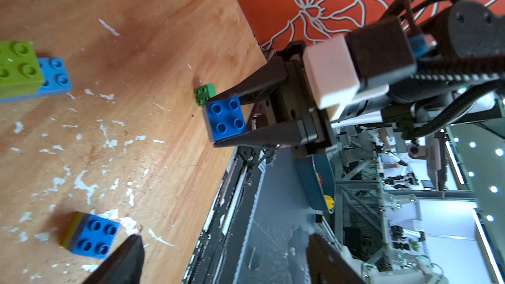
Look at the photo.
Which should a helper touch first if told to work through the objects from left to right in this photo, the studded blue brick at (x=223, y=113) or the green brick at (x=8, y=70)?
the green brick

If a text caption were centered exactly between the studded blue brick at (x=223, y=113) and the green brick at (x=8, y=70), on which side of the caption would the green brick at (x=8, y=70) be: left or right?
left

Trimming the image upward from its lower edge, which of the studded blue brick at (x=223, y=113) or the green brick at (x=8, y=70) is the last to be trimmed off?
the green brick

